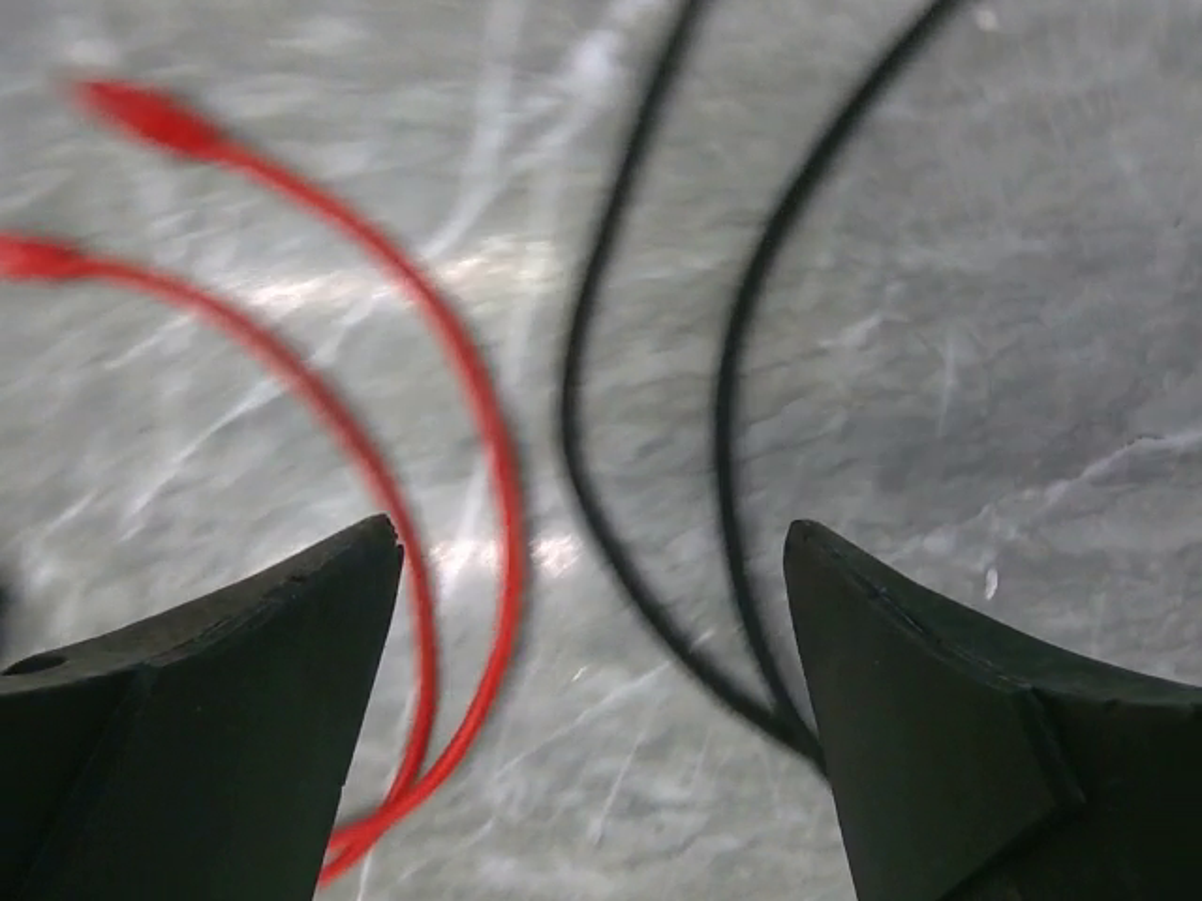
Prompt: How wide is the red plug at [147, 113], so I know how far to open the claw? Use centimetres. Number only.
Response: 1.5

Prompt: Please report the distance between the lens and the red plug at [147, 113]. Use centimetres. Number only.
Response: 21.4

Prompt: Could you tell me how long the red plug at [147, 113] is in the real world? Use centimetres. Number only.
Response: 4.9

